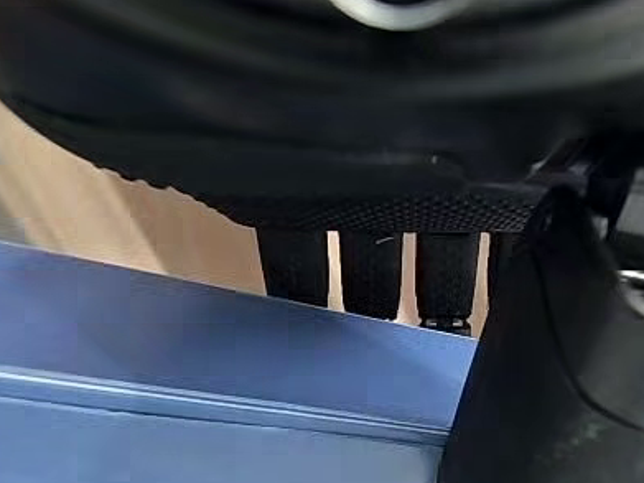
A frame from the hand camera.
In the real scene, point 219,145 and point 615,253 are separated by 51 mm, point to point.
For point 219,145 versus point 233,477, the deeper object is point 233,477.
The distance from the camera to point 615,253 is 54 mm.
In this image, the depth of point 137,472 is roughly 107 mm.
From the viewpoint of this photo, point 302,213 is 94 mm away.
The camera is separated from point 280,473 by 95 mm.
